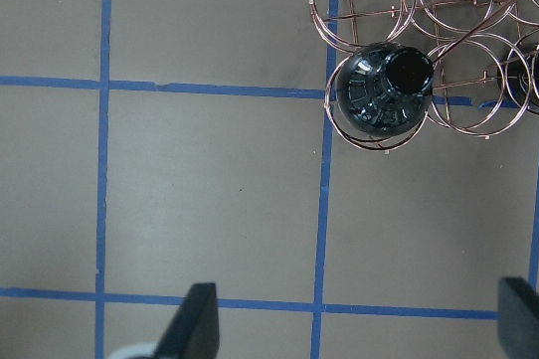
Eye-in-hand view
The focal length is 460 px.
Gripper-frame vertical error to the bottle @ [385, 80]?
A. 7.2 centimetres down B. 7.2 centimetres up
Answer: B
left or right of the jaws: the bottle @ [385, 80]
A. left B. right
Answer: B
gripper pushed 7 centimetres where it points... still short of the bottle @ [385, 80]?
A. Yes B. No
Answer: A
